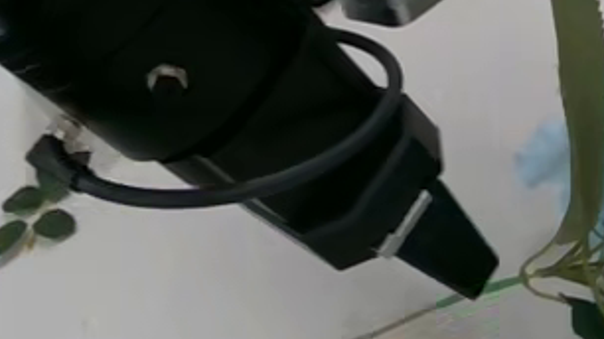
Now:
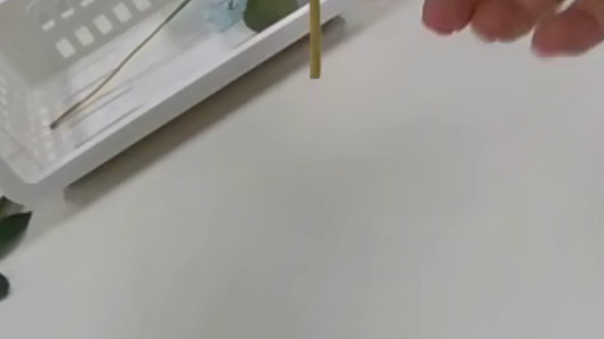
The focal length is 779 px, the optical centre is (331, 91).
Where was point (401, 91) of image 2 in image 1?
[466, 5]
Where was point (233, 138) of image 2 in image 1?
hidden
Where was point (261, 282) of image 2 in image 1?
hidden
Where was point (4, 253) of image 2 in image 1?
[68, 191]
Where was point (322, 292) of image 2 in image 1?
hidden
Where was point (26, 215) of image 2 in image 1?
[87, 153]
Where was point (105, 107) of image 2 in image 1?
hidden
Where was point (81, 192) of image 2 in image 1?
hidden
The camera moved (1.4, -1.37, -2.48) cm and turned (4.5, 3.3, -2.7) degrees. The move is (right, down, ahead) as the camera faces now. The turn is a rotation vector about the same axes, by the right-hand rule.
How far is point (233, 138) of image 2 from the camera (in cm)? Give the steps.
Match in image 1: hidden, so can't triangulate
Depth ≈ 65.9 cm
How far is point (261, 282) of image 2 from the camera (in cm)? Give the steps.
Match in image 1: hidden, so can't triangulate
Depth ≈ 51.4 cm
